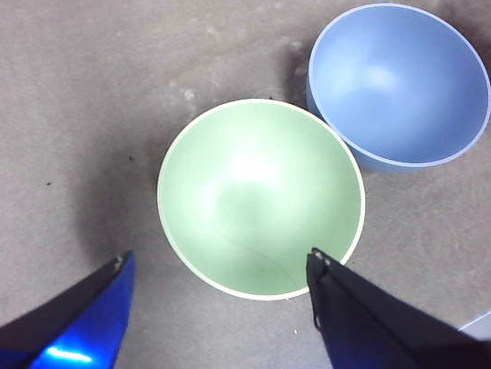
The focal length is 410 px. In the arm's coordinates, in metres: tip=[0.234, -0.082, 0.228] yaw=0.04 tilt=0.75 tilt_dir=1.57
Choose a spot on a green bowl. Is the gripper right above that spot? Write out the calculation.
Green bowl: at (261, 195)
Going straight down, the gripper lands at: (214, 316)
Error right in the image ≈ 0.042 m
Error up in the image ≈ 0.100 m
Image right, in the arm's axes = (cos(yaw), sin(yaw)) = (cos(0.04), sin(0.04)) = (0.999, 0.040)
Image up, in the arm's axes = (-sin(yaw), cos(yaw)) = (-0.040, 0.999)
Move = error right * image right + error up * image up = 0.042 * (0.999, 0.040) + 0.100 * (-0.040, 0.999) = (0.038, 0.102) m
New position = tip + move = (0.234, -0.082) + (0.038, 0.102) = (0.272, 0.020) m
Length of the move = sqrt(0.038^2 + 0.102^2) = 0.109 m
Lined up (within 0.02 m)? 0.109 >= 0.02, so no
